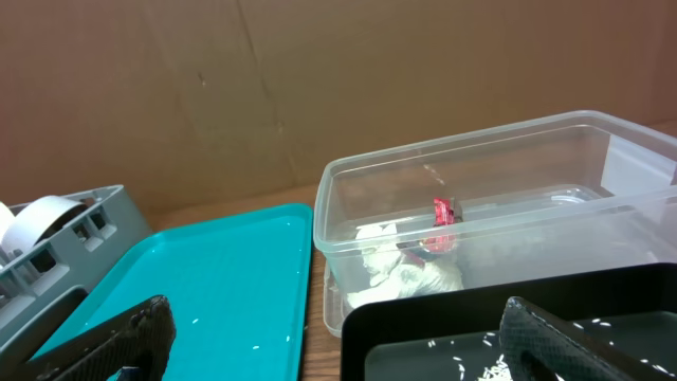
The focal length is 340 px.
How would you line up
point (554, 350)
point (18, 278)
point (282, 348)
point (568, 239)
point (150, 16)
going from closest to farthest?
1. point (554, 350)
2. point (568, 239)
3. point (282, 348)
4. point (18, 278)
5. point (150, 16)

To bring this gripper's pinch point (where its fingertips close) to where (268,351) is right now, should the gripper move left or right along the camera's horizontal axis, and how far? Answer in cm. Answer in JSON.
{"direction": "left", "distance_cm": 6.2}

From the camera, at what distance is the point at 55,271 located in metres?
0.43

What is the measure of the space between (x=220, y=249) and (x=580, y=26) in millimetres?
624

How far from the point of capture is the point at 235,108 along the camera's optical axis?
1.959 feet

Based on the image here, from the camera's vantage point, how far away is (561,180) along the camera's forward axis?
0.43 m

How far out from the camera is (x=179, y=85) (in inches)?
23.01

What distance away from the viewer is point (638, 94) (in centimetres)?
54.1

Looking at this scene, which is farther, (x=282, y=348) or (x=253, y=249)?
(x=253, y=249)

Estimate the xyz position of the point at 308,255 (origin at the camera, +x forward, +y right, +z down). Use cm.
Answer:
(43.1, -3.4, 8.3)

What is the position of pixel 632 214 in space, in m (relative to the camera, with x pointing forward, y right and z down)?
(0.250, 0.218, 0.019)

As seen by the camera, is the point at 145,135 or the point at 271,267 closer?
the point at 271,267

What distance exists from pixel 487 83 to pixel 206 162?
51.3 cm

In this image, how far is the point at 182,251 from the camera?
1.748 ft

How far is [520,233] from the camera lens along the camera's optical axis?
0.26m

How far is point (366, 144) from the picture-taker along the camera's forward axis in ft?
2.01

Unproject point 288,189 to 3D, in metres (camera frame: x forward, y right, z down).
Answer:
(0.662, -0.091, 0.002)

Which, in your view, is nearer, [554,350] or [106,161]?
[554,350]

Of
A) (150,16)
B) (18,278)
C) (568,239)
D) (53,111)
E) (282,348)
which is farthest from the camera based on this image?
(53,111)

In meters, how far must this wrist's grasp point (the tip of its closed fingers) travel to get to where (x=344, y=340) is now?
0.19

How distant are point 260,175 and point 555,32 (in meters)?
0.54

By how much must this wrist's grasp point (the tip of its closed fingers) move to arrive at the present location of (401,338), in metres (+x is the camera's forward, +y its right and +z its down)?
(0.196, 0.056, 0.092)

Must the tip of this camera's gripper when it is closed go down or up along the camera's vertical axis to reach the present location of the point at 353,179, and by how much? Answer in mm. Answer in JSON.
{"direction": "up", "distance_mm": 47}

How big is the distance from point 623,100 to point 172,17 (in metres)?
0.73

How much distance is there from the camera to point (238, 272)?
0.45 m

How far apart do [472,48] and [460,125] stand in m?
0.12

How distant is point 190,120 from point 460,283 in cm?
52.6
